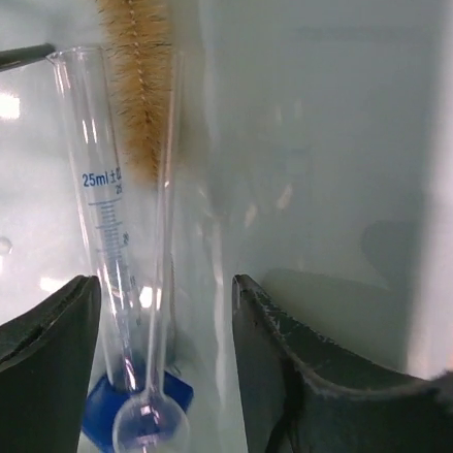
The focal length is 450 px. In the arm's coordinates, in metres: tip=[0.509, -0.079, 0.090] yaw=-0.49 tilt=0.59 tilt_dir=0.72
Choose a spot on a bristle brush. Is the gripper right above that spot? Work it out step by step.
Bristle brush: at (141, 72)
Where the gripper would land: (138, 226)
Gap right in the picture ≈ 0.002 m
Gap up in the picture ≈ 0.068 m
Picture right, in the arm's axes = (cos(yaw), sin(yaw)) = (cos(-0.49), sin(-0.49)) = (0.882, -0.471)
Picture up, in the arm's axes = (-sin(yaw), cos(yaw)) = (0.471, 0.882)
Move = gap right * picture right + gap up * picture up = 0.002 * (0.882, -0.471) + 0.068 * (0.471, 0.882) = (0.034, 0.059) m
New position = tip + move = (0.509, -0.079) + (0.034, 0.059) = (0.543, -0.020) m
Distance to move = sqrt(0.034^2 + 0.059^2) = 0.068 m
Lined up (within 0.02 m)? 0.068 >= 0.02, so no
